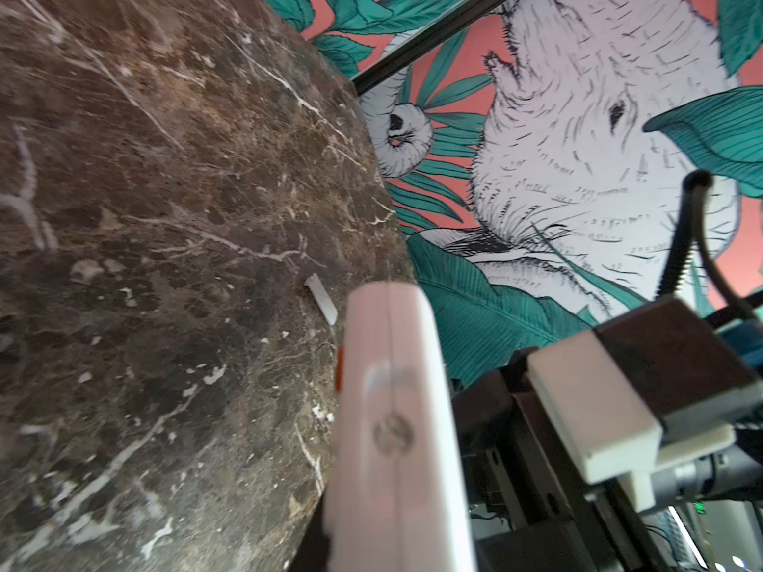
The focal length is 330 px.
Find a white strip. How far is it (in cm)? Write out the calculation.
Position in the image: (320, 298)
Edges: (309, 277), (336, 322)
Size in the image = √((336 - 309)² + (322 - 277)²) = 52 px
Physical size ≈ 6.3 cm
Depth = focal length · physical size / size in the image = 330 · 6.3 / 52 = 40.0 cm
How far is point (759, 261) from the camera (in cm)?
59.0
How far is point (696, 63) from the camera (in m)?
0.595
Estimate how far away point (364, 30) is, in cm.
68.4
